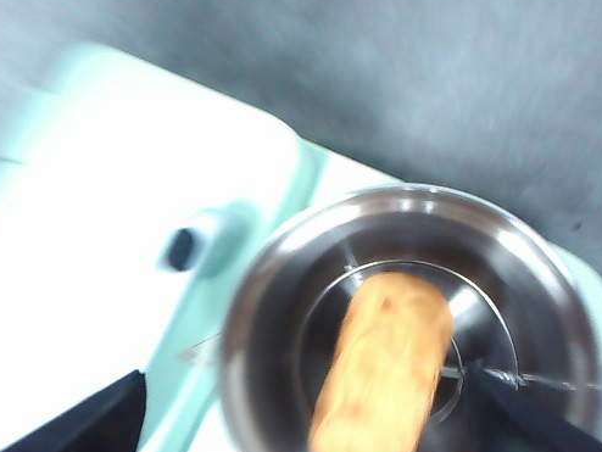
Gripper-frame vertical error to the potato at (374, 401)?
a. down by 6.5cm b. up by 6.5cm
a
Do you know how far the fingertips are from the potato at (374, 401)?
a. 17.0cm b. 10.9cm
b
